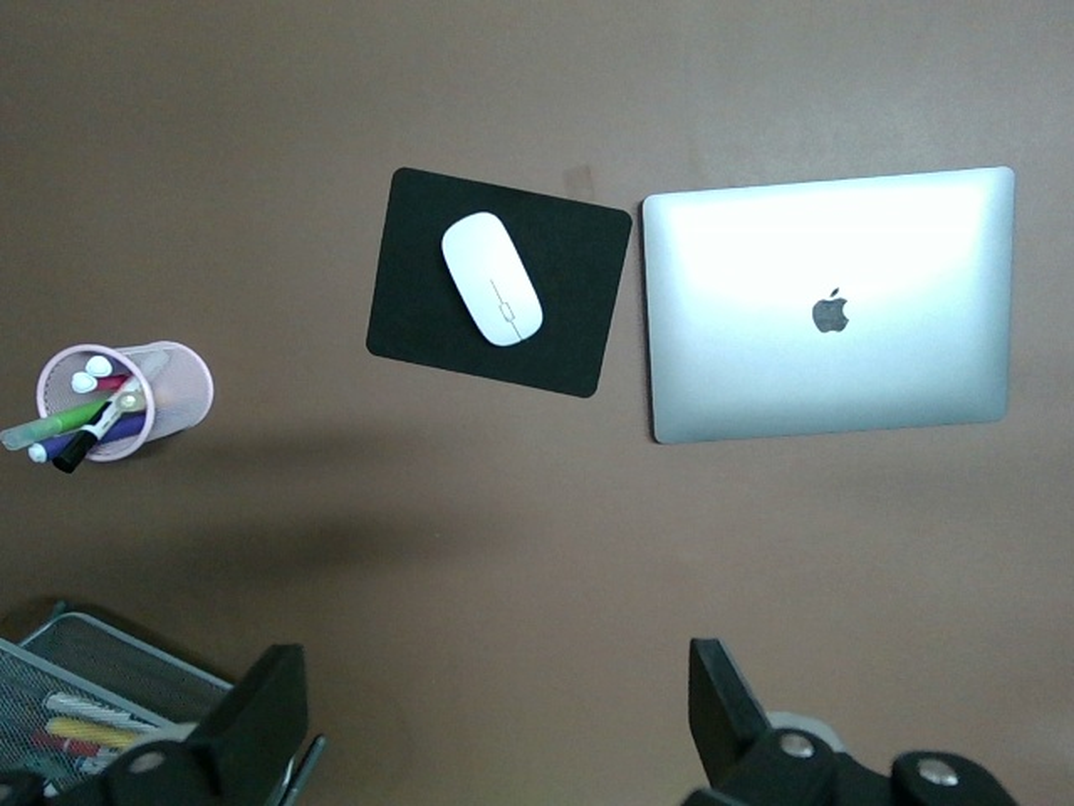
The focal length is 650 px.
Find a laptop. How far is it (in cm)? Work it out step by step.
Position in the image: (818, 306)
Edges: (649, 318), (1009, 293)
Apparent size = √((1009 - 649)² + (318 - 293)²) = 361 px
Actual size ≈ 30.0 cm
Depth = focal length · actual size / apparent size = 650 · 30.0 / 361 = 54.0 cm
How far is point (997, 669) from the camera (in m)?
0.597
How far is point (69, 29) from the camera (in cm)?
53.4
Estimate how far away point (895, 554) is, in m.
0.583
